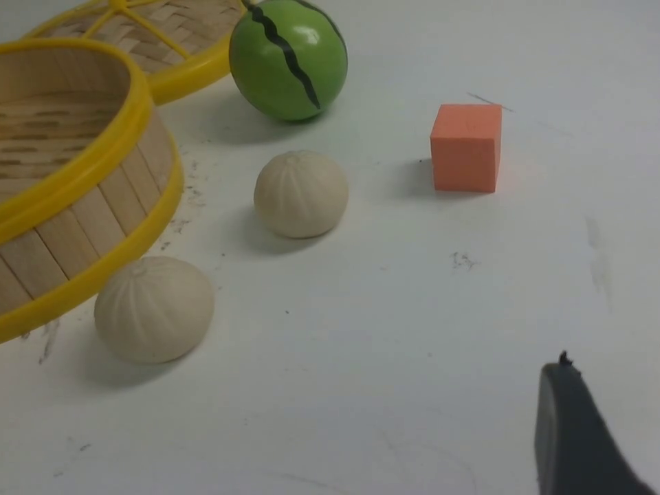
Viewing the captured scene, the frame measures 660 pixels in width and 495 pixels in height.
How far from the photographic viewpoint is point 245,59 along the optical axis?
37.0 cm

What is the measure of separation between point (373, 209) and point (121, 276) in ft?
0.440

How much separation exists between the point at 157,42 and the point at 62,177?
0.750ft

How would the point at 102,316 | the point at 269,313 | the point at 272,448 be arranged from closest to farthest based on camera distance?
the point at 272,448, the point at 102,316, the point at 269,313

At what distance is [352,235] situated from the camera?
0.331 m

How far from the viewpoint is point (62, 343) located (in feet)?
1.035

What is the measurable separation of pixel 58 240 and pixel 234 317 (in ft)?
0.298

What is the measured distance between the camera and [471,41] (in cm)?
46.0

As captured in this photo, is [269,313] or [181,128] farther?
[181,128]

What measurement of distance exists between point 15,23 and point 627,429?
66.1cm

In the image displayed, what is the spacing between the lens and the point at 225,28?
49.6 cm

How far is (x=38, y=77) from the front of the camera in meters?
0.437

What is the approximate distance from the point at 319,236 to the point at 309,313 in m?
0.054

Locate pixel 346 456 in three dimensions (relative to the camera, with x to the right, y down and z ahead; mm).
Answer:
(6, 81, 240)

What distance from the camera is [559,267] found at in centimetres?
28.6

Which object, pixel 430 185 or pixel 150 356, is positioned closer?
pixel 150 356

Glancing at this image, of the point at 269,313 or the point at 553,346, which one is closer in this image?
the point at 553,346

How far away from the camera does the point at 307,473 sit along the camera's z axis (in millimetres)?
239

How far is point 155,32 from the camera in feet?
1.625

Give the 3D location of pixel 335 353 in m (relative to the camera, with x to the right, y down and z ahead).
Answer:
(0.003, 0.047, 0.277)

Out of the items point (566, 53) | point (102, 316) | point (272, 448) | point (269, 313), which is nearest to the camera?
point (272, 448)

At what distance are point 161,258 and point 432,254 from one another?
129 mm

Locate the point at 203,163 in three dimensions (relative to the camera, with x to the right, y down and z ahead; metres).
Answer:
(-0.080, -0.053, 0.408)
